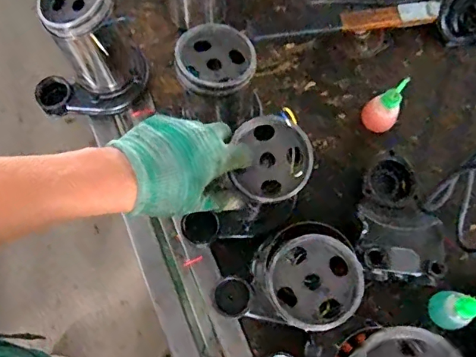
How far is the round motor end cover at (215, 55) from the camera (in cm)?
53.6
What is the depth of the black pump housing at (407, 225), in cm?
63.1
